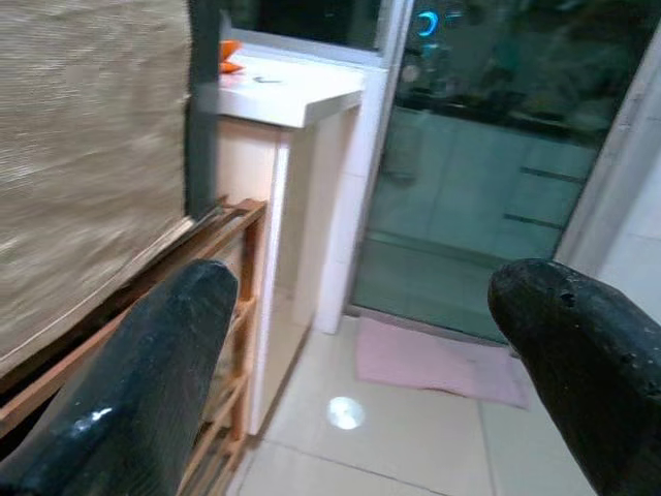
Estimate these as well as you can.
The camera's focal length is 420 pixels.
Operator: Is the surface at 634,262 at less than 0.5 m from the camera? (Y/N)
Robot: N.
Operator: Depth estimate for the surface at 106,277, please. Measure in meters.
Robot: 0.335 m.
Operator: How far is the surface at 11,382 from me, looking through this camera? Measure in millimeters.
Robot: 275 mm.
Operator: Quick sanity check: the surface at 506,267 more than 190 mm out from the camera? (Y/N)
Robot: N.
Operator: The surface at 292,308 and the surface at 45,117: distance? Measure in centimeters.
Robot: 74.6 cm.
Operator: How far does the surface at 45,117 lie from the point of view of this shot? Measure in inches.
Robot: 10.0 in.
